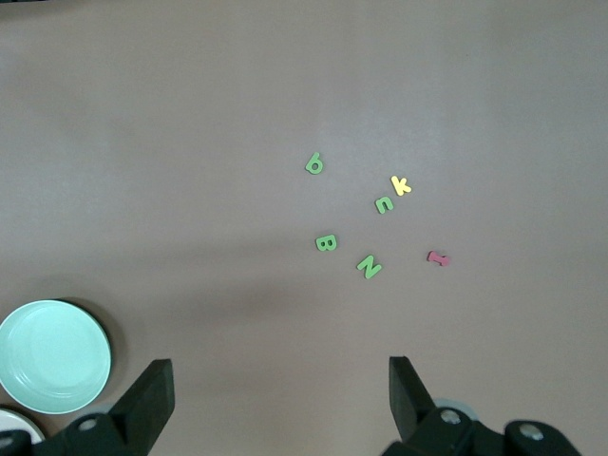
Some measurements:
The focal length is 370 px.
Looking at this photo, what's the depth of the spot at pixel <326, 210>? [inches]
It's 23.8 inches away.
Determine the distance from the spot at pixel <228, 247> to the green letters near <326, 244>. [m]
0.163 meters or so.
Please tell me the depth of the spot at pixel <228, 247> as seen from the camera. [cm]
Roughly 61.3 centimeters from the viewpoint.
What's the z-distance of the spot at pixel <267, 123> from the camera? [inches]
Estimated at 23.4 inches.
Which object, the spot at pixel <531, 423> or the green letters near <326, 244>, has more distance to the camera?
That's the green letters near <326, 244>.
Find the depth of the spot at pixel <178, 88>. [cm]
59.1 centimeters from the camera.
